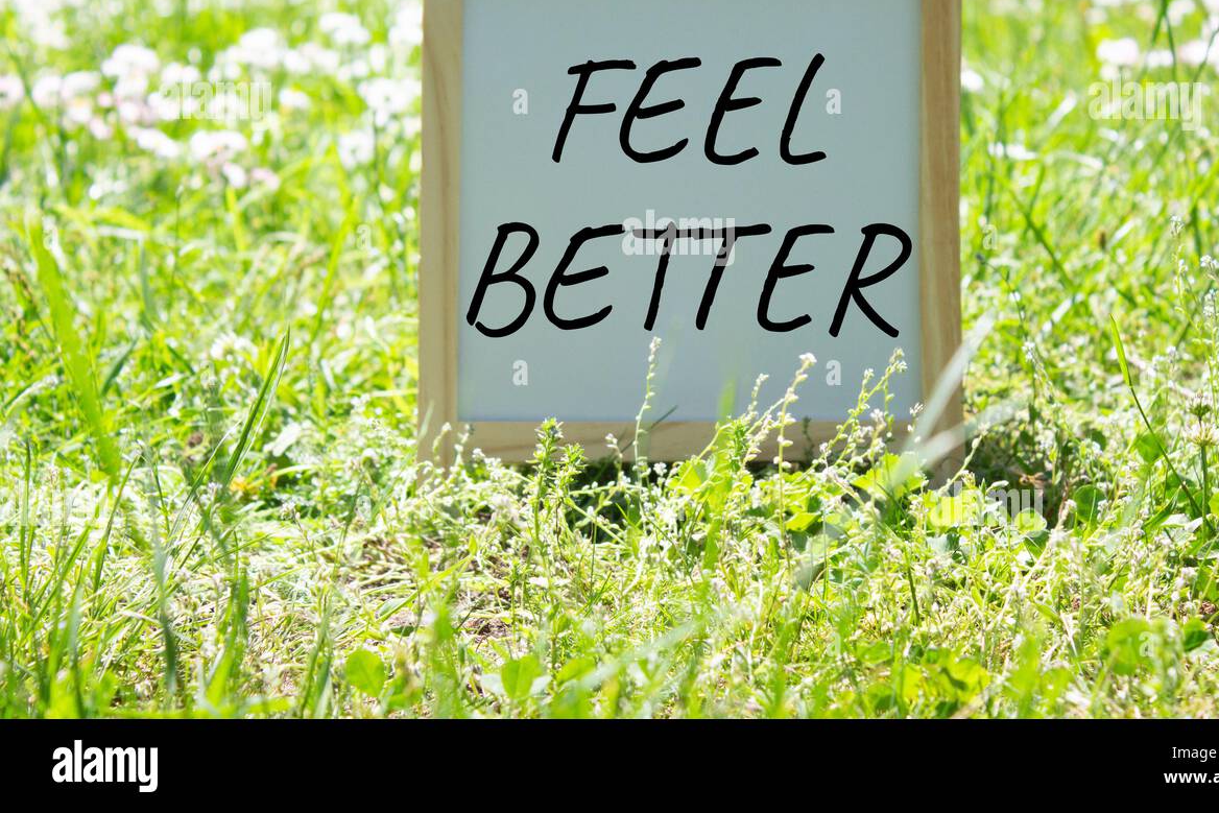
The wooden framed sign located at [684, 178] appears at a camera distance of 784 mm.
